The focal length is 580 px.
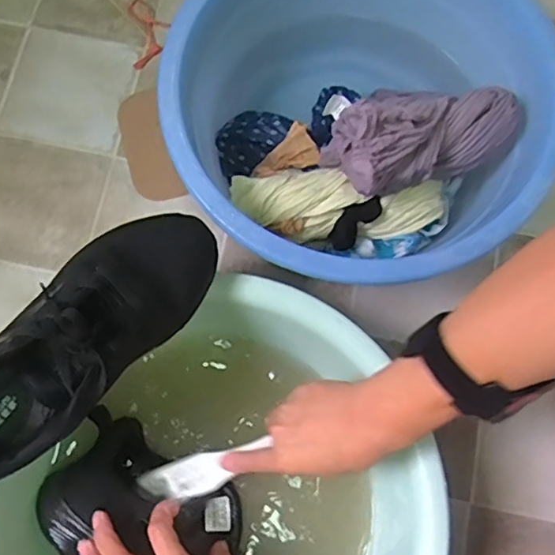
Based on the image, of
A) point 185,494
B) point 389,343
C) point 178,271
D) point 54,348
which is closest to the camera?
point 54,348

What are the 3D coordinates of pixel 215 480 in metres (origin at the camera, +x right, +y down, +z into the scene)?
(-0.057, 0.186, 0.522)

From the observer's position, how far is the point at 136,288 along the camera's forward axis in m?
0.443

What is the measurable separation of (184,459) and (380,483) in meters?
0.181

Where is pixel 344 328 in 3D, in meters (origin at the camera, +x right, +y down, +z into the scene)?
(0.057, 0.044, 0.505)

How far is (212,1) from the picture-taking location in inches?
21.40

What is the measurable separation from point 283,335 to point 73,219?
0.295 metres

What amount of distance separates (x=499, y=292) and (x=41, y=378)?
0.327 m

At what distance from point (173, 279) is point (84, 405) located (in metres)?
0.121

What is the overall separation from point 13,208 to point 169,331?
0.338 metres

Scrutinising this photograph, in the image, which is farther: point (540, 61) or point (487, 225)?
point (540, 61)

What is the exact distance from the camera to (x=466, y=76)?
0.655m

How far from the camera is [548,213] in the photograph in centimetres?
76.6

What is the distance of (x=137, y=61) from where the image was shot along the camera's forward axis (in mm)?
723

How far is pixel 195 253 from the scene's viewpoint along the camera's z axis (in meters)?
0.482

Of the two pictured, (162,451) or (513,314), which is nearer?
(513,314)

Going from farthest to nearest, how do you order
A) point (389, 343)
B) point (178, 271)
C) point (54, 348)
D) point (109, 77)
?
point (109, 77) > point (389, 343) > point (178, 271) > point (54, 348)

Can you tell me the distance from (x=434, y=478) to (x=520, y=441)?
0.199 metres

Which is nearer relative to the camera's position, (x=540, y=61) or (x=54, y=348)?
(x=54, y=348)

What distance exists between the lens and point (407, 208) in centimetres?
57.2

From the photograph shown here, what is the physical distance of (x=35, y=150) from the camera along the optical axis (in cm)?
68.9

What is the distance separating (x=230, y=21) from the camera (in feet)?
1.911

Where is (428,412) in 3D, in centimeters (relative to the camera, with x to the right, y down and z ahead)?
(9.8, 8.9, 38.1)
